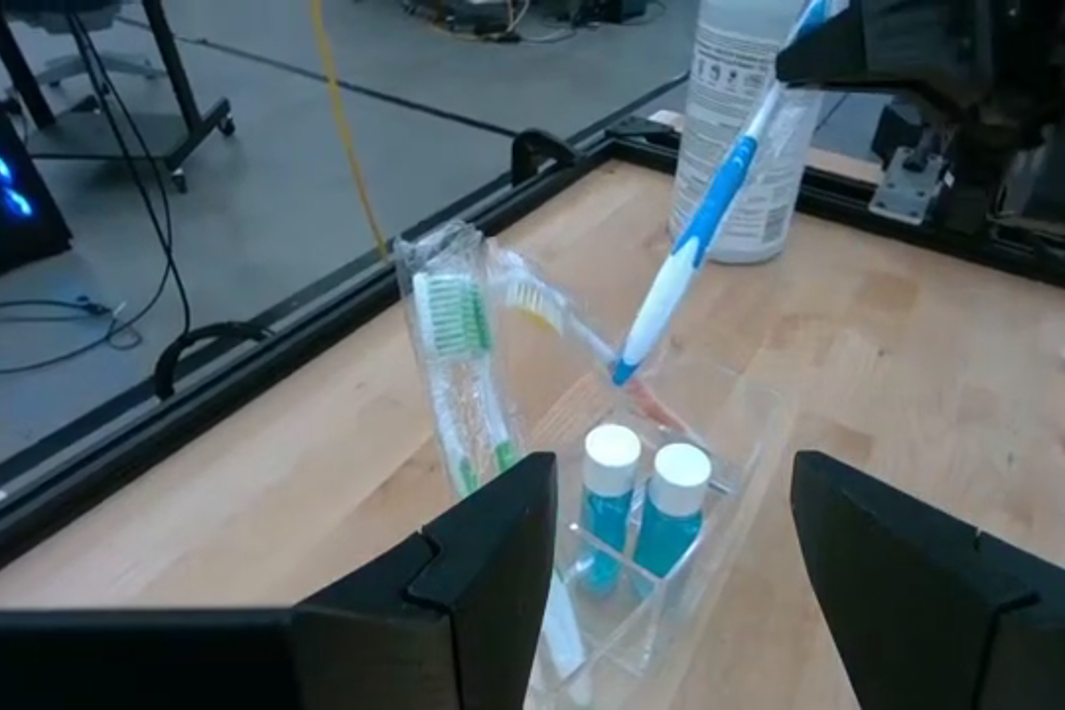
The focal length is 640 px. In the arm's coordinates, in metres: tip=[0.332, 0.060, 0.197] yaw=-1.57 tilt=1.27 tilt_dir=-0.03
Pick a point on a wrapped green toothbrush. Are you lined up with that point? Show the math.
Wrapped green toothbrush: at (460, 355)
Where the gripper would land if it went straight down: below the picture
Offset right in the picture ≈ -0.056 m
Offset up in the picture ≈ 0.092 m
Picture right, in the arm's axes = (cos(yaw), sin(yaw)) = (cos(-1.57), sin(-1.57)) = (0.001, -1.000)
Picture up, in the arm's axes = (-sin(yaw), cos(yaw)) = (1.000, 0.001)
Move = offset right × picture right + offset up × picture up = -0.056 × (0.001, -1.000) + 0.092 × (1.000, 0.001) = (0.092, 0.056) m
Goal = tip + move = (0.332, 0.060) + (0.092, 0.056) = (0.424, 0.116) m
Length of the move = √(0.092² + 0.056²) = 0.108 m
Lined up (within 0.02 m)? 0.108 ≥ 0.02, so no
